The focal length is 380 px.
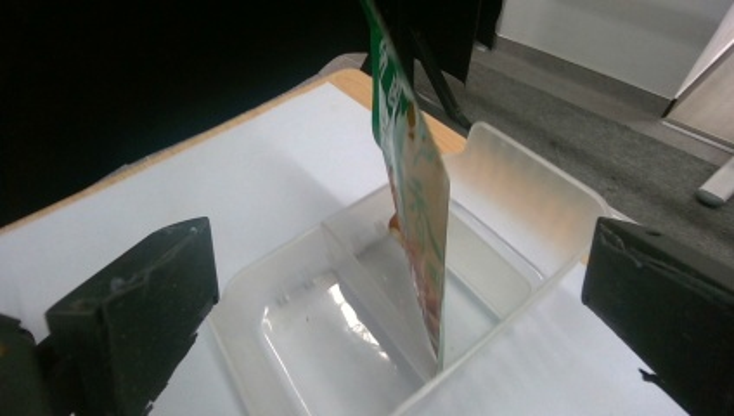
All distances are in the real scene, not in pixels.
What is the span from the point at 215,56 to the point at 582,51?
1.342 m

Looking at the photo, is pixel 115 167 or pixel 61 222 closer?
pixel 61 222

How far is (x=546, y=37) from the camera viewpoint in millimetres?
1525

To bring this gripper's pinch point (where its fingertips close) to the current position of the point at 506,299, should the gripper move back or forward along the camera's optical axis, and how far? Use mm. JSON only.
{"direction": "forward", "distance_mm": 149}

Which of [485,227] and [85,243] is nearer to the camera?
[485,227]

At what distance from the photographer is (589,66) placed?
145.7 centimetres

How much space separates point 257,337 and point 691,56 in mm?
1556

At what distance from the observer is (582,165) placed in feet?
4.072

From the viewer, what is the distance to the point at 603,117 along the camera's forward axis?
1.383 metres

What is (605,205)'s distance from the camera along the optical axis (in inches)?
9.08

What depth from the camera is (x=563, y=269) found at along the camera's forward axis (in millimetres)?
207

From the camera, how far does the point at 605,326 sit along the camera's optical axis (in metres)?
0.274

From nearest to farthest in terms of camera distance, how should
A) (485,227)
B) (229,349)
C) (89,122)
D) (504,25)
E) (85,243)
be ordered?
(229,349)
(485,227)
(85,243)
(89,122)
(504,25)

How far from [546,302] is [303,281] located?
0.631 feet

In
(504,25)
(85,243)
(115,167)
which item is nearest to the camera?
(85,243)

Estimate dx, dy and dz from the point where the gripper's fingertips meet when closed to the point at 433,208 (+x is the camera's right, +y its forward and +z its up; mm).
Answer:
(18, 38, 6)

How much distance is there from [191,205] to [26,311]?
157 millimetres

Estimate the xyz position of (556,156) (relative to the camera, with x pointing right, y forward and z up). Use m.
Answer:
(0.646, 1.274, 0.172)

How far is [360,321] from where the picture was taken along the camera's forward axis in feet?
0.954

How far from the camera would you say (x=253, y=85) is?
53.11 inches

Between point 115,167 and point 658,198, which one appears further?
point 115,167

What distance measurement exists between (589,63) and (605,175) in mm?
528

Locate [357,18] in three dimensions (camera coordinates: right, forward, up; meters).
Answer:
(-0.034, 1.422, 0.717)

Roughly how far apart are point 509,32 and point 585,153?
70.2cm

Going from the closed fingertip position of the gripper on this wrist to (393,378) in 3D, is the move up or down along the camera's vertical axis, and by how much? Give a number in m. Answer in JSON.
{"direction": "down", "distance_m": 0.113}

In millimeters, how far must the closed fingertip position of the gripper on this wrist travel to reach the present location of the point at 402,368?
188

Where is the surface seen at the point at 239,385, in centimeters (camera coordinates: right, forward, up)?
(-8.8, 26.1, -12.4)
